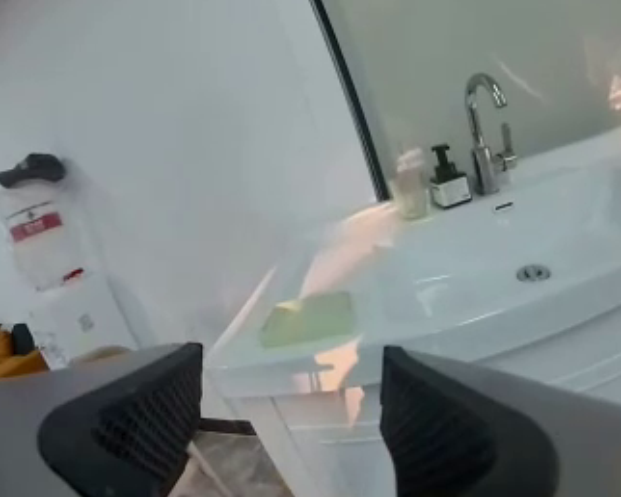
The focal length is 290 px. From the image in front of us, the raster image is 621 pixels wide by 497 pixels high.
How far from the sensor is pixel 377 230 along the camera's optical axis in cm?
68.2

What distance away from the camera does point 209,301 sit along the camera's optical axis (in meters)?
0.95

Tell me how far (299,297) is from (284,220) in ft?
1.25

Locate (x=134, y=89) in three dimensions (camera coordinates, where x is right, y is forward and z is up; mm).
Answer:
(-577, 761, 507)

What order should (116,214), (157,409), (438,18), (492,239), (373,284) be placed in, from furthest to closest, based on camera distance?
(116,214), (438,18), (492,239), (373,284), (157,409)

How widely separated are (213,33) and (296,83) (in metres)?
0.30

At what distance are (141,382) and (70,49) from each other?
1.38m

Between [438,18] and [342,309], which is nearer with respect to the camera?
[342,309]

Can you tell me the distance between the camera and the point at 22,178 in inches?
29.93

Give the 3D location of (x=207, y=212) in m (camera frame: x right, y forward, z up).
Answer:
(-0.313, 0.845, 0.104)

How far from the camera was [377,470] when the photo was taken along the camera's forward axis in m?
0.39

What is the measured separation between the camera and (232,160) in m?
0.78

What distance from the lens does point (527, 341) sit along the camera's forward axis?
0.26m

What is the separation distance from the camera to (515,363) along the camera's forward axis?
0.29 meters

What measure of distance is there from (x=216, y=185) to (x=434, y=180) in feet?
1.94

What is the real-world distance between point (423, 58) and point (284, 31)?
410 mm

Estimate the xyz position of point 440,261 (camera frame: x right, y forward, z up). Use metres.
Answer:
(0.279, 0.605, -0.031)

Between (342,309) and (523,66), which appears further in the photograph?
(523,66)

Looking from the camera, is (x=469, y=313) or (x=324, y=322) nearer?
(x=469, y=313)

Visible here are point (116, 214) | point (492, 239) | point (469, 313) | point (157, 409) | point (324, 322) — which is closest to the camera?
point (157, 409)

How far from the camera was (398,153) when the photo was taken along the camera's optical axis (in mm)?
815

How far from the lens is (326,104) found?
2.219 feet

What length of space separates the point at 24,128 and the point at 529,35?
6.682ft
